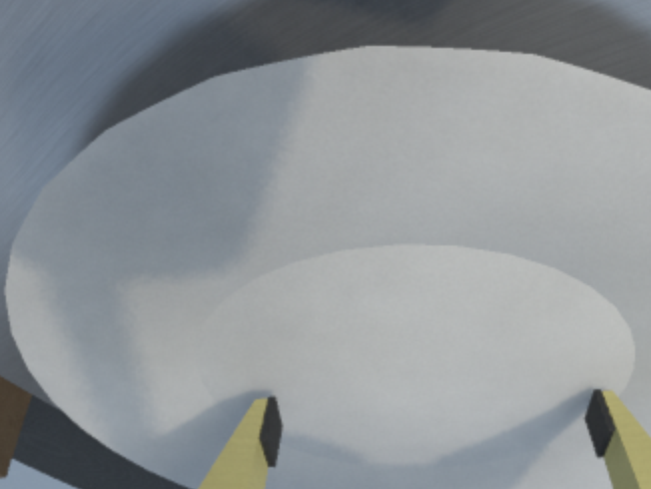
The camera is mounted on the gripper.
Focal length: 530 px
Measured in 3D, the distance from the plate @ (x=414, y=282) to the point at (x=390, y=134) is 43 millimeters.
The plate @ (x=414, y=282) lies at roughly 102 millimeters from the camera.
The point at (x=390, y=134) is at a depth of 66 millimeters.
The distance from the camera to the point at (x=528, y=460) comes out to 163 millimeters.
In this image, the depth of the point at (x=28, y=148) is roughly 91 millimeters.
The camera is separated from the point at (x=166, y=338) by 121 millimeters.
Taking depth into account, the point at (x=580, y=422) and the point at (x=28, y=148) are 161 millimeters apart.
